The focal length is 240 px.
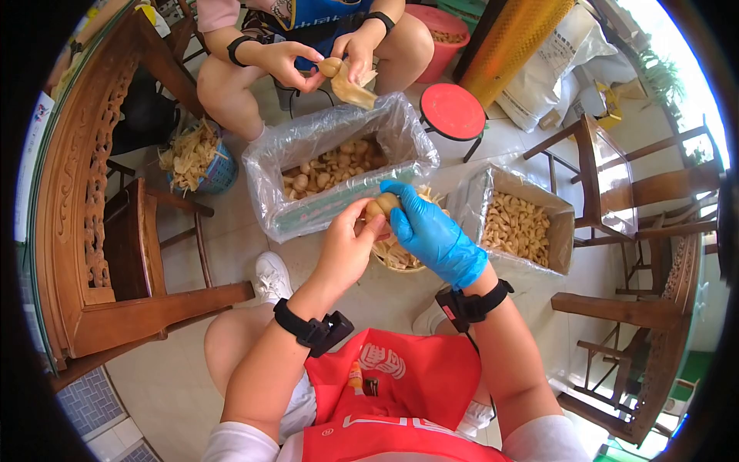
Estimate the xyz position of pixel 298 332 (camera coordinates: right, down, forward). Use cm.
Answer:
(-8.5, 11.3, 23.3)

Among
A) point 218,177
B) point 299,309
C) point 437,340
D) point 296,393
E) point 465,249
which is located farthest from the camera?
point 218,177

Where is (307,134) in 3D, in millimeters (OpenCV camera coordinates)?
(-164, -230, 525)

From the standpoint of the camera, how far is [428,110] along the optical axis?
64.4cm

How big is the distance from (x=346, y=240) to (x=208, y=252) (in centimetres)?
79.8

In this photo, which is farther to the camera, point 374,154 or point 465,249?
point 374,154

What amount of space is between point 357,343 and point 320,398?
0.680 feet

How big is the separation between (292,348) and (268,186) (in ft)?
1.301

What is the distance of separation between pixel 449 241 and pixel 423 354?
25.8cm

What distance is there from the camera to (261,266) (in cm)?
70.2

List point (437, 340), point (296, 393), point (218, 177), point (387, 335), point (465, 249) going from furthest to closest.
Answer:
1. point (218, 177)
2. point (387, 335)
3. point (437, 340)
4. point (296, 393)
5. point (465, 249)

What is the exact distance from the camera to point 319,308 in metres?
0.240

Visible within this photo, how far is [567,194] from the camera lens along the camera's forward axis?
88.5 centimetres

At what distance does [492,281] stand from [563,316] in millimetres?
978

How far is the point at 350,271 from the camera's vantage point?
0.250 m

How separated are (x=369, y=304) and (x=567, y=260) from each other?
687 mm

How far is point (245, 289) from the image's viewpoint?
0.691 m

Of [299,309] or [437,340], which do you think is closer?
[299,309]

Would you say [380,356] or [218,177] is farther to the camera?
[218,177]

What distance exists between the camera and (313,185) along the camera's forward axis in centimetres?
74.4

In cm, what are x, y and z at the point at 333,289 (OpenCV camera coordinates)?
(-4.5, 6.4, 24.1)

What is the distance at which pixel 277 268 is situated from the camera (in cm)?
70.6

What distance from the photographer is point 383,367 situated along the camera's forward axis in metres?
0.472
